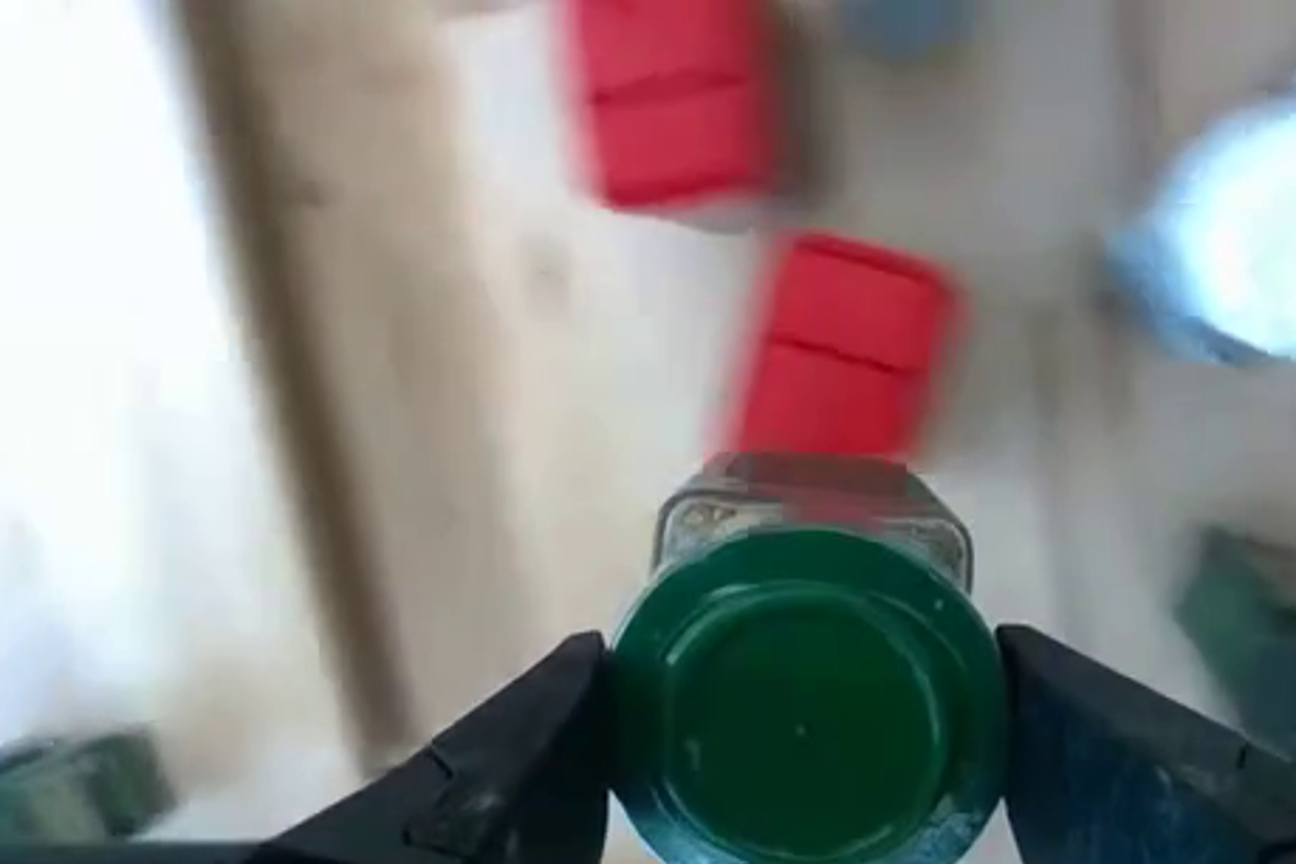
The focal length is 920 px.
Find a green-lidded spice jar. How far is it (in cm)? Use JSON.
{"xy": [803, 693], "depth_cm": 9.3}
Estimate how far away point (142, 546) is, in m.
0.342
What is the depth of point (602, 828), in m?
0.096
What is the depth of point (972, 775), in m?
0.094
